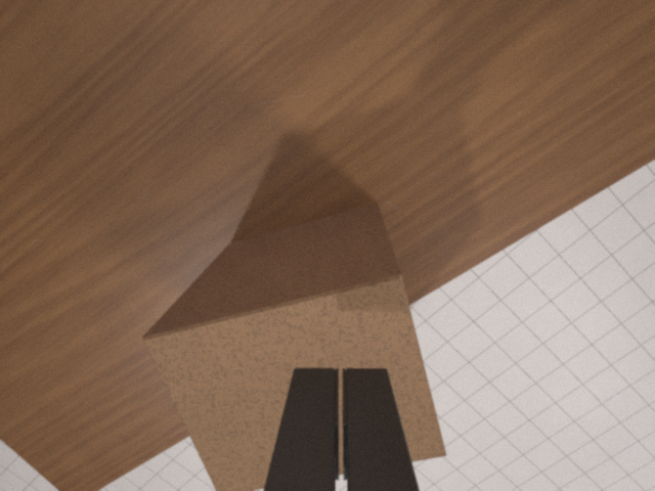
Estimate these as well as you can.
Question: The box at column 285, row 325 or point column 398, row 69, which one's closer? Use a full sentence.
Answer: Between point column 398, row 69 and the box at column 285, row 325, the one more in the foreground is the box at column 285, row 325.

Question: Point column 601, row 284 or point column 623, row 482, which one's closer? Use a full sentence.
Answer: Between point column 623, row 482 and point column 601, row 284, the one more in the foreground is point column 601, row 284.

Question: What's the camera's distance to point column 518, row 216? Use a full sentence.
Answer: The camera's distance to point column 518, row 216 comes out to 18.6 centimeters.

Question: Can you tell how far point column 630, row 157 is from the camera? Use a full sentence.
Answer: The camera is separated from point column 630, row 157 by 17.6 centimeters.

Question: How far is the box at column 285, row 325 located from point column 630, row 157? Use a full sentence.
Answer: The direct distance between the box at column 285, row 325 and point column 630, row 157 works out to 17.1 centimeters.

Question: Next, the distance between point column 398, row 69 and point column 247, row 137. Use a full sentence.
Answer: Going straight from point column 398, row 69 to point column 247, row 137 covers 7.3 centimeters.

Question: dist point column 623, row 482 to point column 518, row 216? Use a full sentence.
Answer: Between point column 623, row 482 and point column 518, row 216, the distance is 17.9 centimeters.

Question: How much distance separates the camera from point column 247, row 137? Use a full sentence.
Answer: The range from the camera to point column 247, row 137 is 18.1 centimeters.

